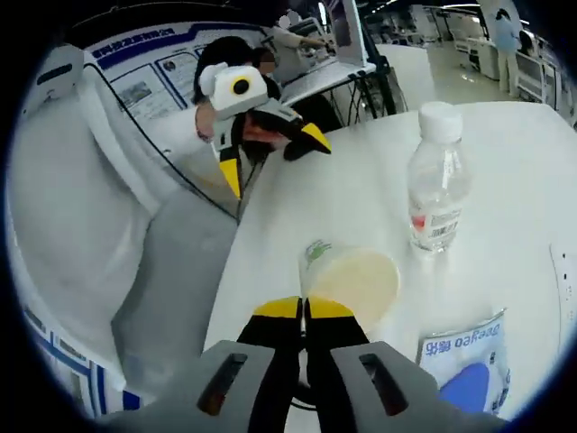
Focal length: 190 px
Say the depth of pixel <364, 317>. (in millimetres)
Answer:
114 mm
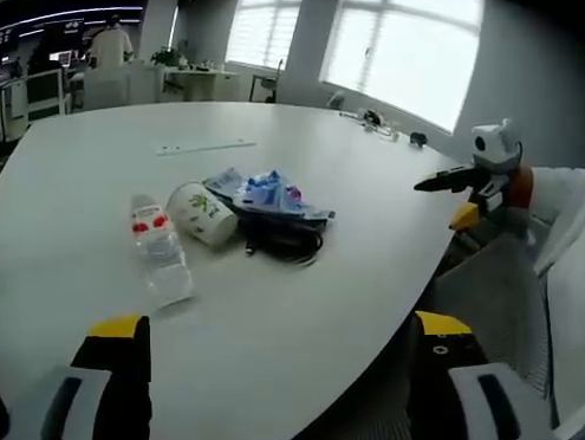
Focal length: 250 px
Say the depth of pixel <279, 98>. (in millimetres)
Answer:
3320 mm
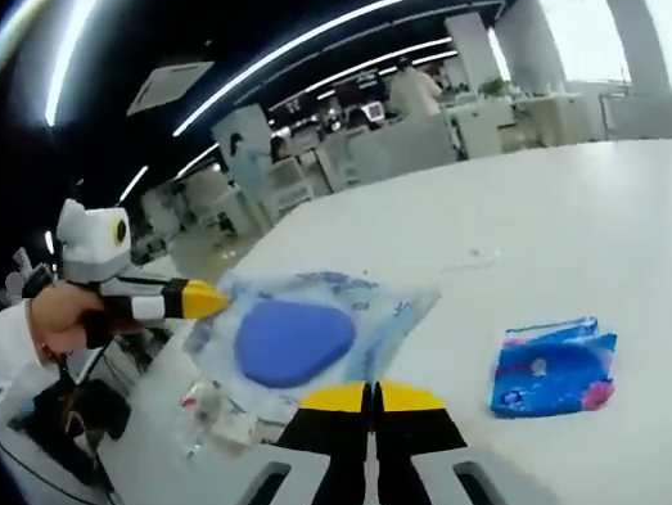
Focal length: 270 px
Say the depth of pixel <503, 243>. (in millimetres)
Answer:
395 mm
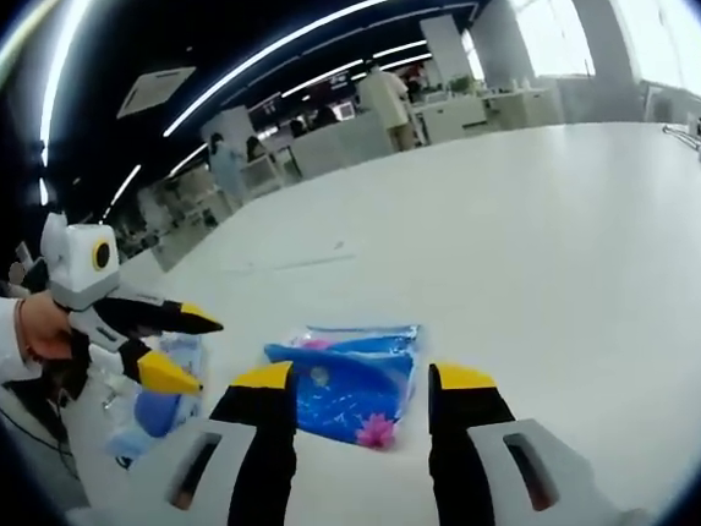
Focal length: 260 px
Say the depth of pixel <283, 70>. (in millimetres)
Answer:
4097 mm
